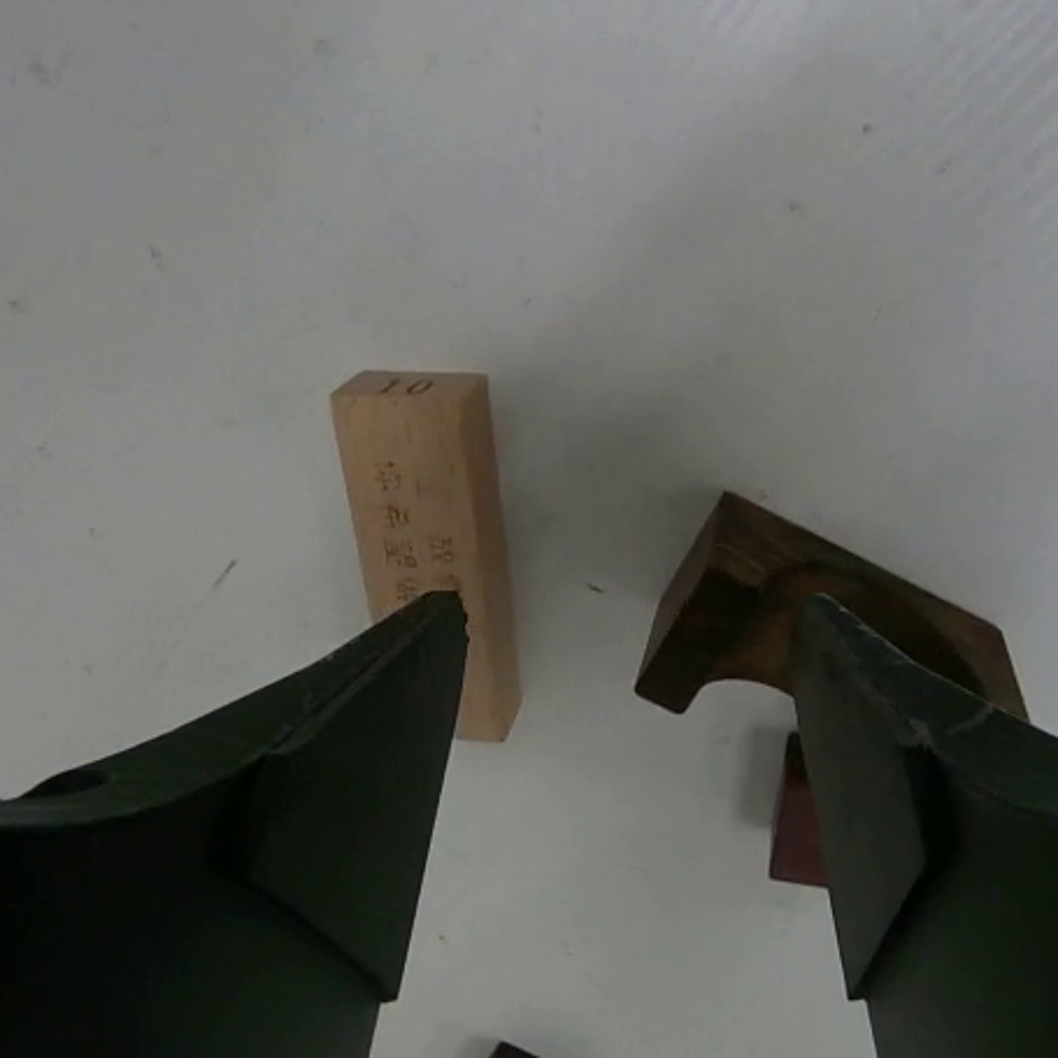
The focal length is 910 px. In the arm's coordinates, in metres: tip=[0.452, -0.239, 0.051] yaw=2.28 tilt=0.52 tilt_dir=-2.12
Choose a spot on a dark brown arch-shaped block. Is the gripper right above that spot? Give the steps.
Dark brown arch-shaped block: pixel (733, 591)
Going straight down, the gripper lands at: (650, 541)
Offset right in the image ≈ 0.018 m
Offset up in the image ≈ 0.003 m
Image right, in the arm's axes = (cos(yaw), sin(yaw)) = (cos(2.28), sin(2.28)) = (-0.651, 0.759)
Image up, in the arm's axes = (-sin(yaw), cos(yaw)) = (-0.759, -0.651)
Move = offset right * image right + offset up * image up = 0.018 * (-0.651, 0.759) + 0.003 * (-0.759, -0.651) = (-0.014, 0.012) m
New position = tip + move = (0.452, -0.239) + (-0.014, 0.012) = (0.438, -0.227) m
Length of the move = sqrt((-0.014)^2 + 0.012^2) = 0.018 m
Lined up (within 0.02 m)? 0.018 < 0.02, so yes
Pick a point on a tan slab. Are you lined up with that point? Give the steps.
Tan slab: pixel (429, 538)
Going straight down, the gripper lands at: (650, 541)
Offset right in the image ≈ -0.038 m
Offset up in the image ≈ 0.005 m
Image right, in the arm's axes = (cos(yaw), sin(yaw)) = (cos(2.28), sin(2.28)) = (-0.651, 0.759)
Image up, in the arm's axes = (-sin(yaw), cos(yaw)) = (-0.759, -0.651)
Move = offset right * image right + offset up * image up = -0.038 * (-0.651, 0.759) + 0.005 * (-0.759, -0.651) = (0.021, -0.032) m
New position = tip + move = (0.452, -0.239) + (0.021, -0.032) = (0.473, -0.271) m
Length of the move = sqrt(0.021^2 + (-0.032)^2) = 0.038 m
Lined up (within 0.02 m)? 0.038 >= 0.02, so no
